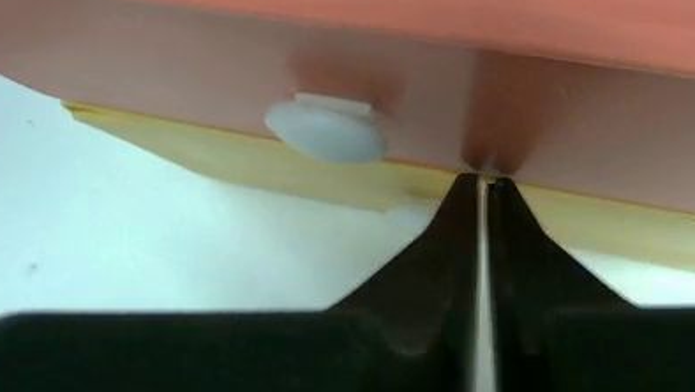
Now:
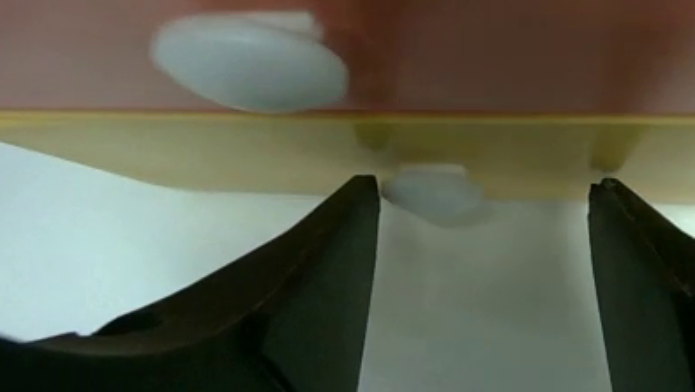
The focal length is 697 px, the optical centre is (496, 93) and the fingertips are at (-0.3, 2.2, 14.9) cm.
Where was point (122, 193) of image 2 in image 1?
[166, 175]
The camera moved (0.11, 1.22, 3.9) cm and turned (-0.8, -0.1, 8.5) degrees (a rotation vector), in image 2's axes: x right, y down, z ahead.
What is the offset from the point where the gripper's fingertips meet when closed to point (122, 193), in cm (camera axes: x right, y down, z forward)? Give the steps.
Same point in image 1: (166, 175)
Lens distortion: small
Without the rotation = (166, 175) rotated by (0.8, 0.1, -8.5) degrees = (183, 213)
Shift in x = 183 − 122 = 61 px
Pixels from centre = 183 − 496 = -313 px
Depth = (focal length × move right − pixels from centre × move ahead) / shift = (697 × 0.11 − (-313) × 3.9) / 61 = (76.67 − (-1220.7)) / 61 = 1297.37 / 61 = 21.3 cm
Right of the camera ≈ -11.6 cm
Down from the camera ≈ 3.1 cm
Offset = (right, down, depth) − fingertips = (-11.6, 3.1, 21.3) − (-0.3, 2.2, 14.9) = (-11.3, 0.9, 6.4) cm
Between the fingers? no
